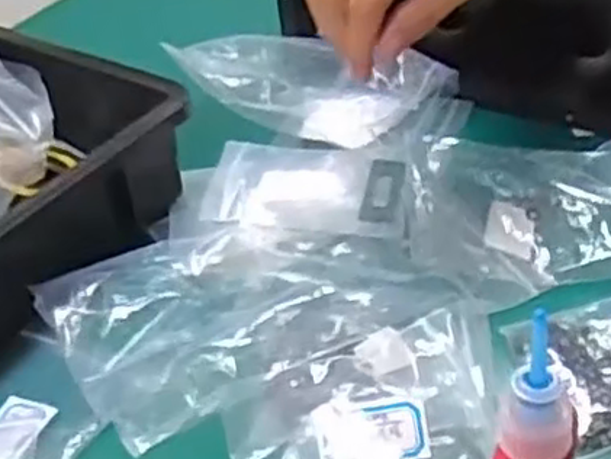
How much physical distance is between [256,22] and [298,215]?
30.5 cm

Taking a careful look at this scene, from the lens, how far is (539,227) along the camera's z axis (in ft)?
1.838

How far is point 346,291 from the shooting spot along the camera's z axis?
1.711 ft

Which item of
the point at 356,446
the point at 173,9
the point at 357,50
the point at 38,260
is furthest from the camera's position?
the point at 173,9

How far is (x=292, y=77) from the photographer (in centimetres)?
70.5

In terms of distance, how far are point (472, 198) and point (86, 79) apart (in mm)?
283

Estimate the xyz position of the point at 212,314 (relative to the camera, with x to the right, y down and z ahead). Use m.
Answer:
(-0.050, 0.046, 0.518)

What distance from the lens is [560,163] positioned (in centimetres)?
59.1

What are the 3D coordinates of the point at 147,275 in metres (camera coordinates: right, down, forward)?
(-0.090, 0.026, 0.547)

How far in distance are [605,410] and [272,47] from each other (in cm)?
36.9

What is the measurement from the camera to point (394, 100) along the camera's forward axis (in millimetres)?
653

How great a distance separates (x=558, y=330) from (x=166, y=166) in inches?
10.53

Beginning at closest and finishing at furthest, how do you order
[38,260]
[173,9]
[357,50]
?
[357,50] < [38,260] < [173,9]

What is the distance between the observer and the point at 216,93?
2.166 ft

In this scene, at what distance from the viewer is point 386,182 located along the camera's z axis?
1.962 ft

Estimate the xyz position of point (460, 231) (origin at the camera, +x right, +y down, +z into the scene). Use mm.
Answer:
(93, 1, 564)

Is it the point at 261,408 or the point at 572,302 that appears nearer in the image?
the point at 261,408

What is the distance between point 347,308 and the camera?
0.513m

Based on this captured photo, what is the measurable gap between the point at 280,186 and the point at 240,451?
19.8 centimetres

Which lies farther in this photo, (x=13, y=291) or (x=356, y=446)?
(x=13, y=291)

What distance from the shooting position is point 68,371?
1.685 feet

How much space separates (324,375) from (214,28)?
43.5 cm

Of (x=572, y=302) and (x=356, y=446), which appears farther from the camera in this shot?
(x=572, y=302)
